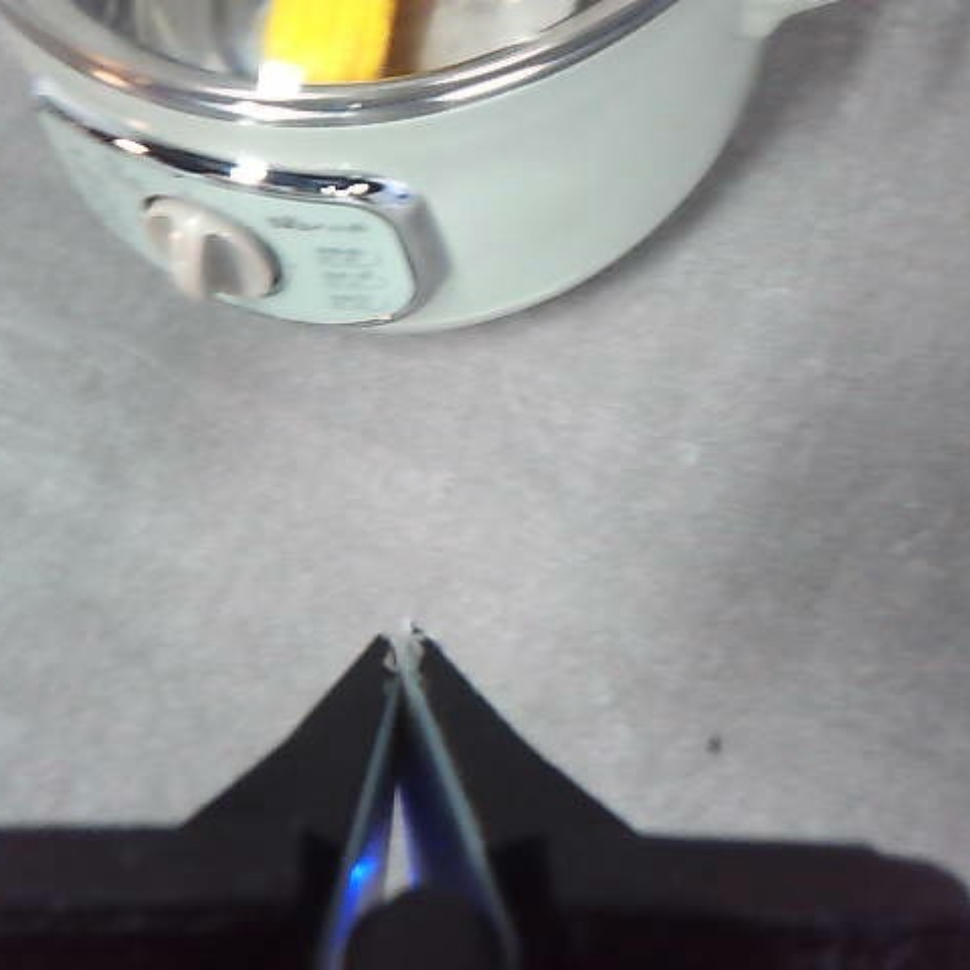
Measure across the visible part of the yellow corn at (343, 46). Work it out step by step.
Actual span ≈ 3.9 cm
Endpoints: (261, 46), (389, 46)
Span in pixels = 389 - 261 = 128 px
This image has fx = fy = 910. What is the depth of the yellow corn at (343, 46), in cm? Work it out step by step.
Distance from the camera = focal length · actual span / span in pixels = 910 · 3.9 / 128 = 27.7 cm
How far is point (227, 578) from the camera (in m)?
0.323
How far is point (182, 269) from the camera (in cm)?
24.8
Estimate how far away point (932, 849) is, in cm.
27.6
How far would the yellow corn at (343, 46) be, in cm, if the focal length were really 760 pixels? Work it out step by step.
Distance from the camera = focal length · actual span / span in pixels = 760 · 3.9 / 128 = 23.2 cm
